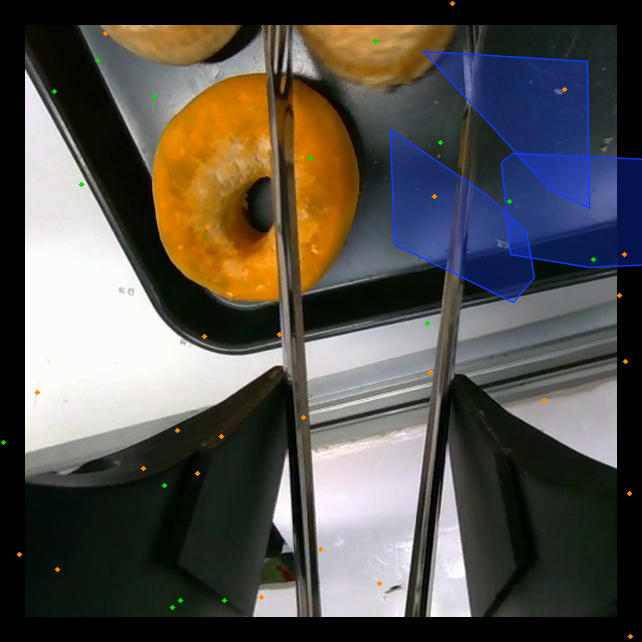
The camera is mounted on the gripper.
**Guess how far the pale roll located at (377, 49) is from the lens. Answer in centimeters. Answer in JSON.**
{"answer_cm": 16.5}

